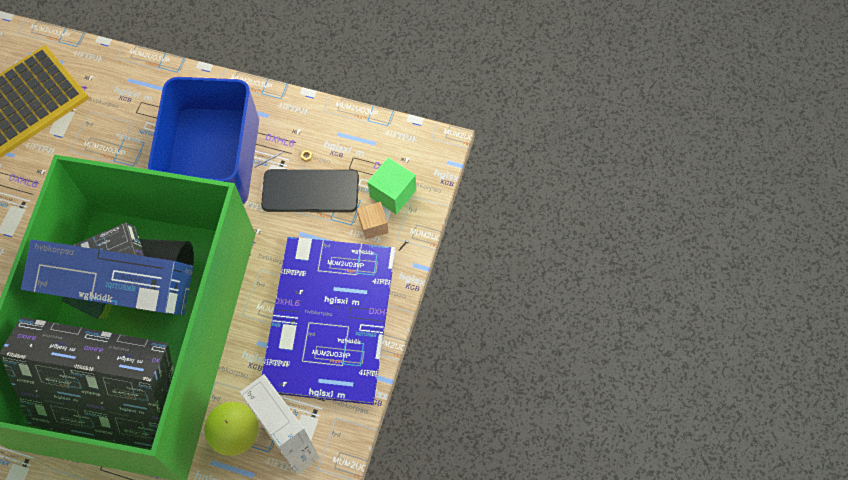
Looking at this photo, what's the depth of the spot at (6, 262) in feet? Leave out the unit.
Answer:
5.1
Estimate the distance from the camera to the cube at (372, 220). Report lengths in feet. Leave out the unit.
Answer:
5.0
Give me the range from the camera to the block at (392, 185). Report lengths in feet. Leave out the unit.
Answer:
5.0
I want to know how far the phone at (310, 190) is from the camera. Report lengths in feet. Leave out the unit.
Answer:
5.2
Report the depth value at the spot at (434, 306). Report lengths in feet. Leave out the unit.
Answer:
7.2
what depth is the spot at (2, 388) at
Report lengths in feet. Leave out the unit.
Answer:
4.5
